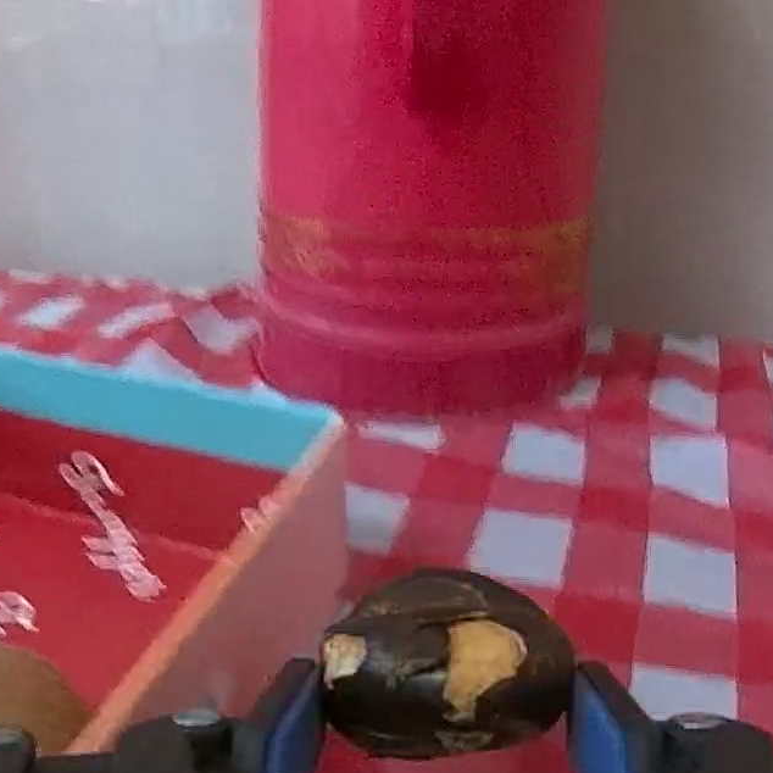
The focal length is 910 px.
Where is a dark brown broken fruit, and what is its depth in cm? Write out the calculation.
Pixel: (440, 665)
Endpoints: (322, 664), (573, 664)
Apparent size = 573 − 322 = 251 px
Actual size ≈ 3.7 cm
Depth = focal length × actual size / apparent size = 910 × 3.7 / 251 = 13.4 cm
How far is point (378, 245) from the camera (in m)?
0.33
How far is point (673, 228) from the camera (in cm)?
45.1
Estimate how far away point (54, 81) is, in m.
0.49
